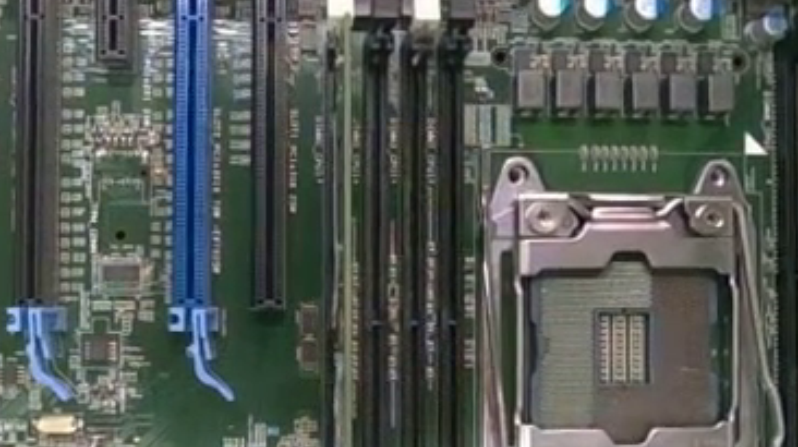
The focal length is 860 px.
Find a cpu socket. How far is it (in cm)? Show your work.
Pixel: (629, 393)
Endpoints: (482, 348), (764, 348)
Apparent size = 764 − 482 = 282 px
Physical size ≈ 7.8 cm
Distance = focal length × physical size ÷ apparent size = 860 × 7.8 ÷ 282 = 23.8 cm
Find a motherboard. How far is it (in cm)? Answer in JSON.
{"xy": [406, 197], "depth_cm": 23.3}
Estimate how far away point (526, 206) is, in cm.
23.1
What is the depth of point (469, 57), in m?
0.236
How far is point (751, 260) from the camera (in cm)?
23.3
